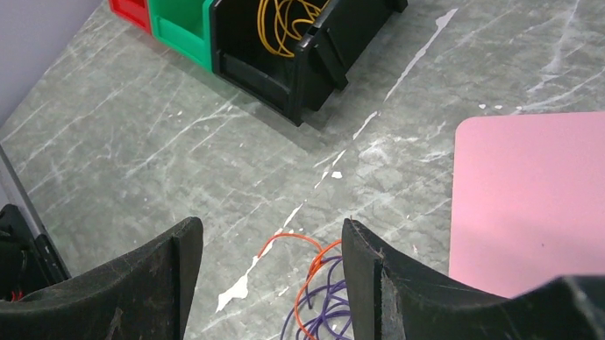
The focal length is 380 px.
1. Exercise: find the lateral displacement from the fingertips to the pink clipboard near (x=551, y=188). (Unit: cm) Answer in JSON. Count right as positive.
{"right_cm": 17.8}
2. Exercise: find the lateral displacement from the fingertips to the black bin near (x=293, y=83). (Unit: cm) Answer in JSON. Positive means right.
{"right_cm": 1.1}
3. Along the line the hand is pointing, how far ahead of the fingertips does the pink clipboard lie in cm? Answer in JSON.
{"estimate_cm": 7.3}
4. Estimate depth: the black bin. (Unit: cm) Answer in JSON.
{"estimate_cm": 29.7}
